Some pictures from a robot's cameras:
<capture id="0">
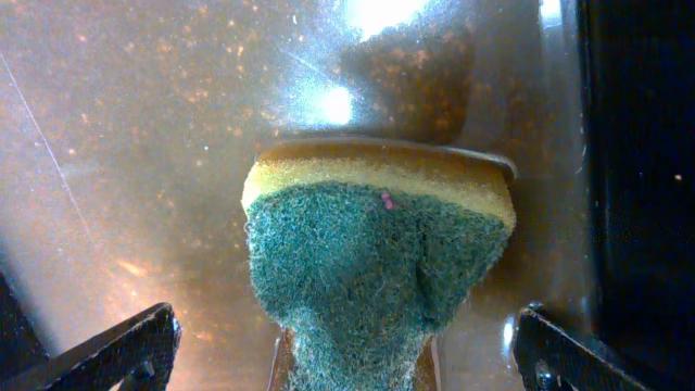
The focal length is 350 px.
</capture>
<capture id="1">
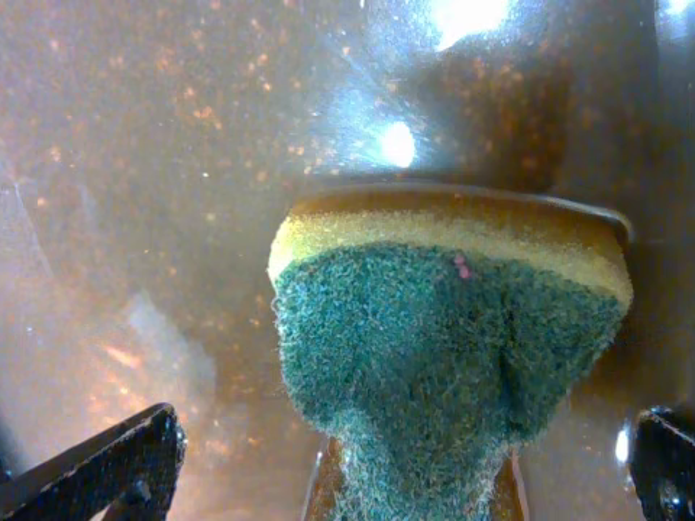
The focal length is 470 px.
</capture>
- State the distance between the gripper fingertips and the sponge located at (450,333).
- approx 0.031 m
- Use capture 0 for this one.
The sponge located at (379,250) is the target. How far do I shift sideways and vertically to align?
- The offset is 0.008 m to the right and 0.029 m up.
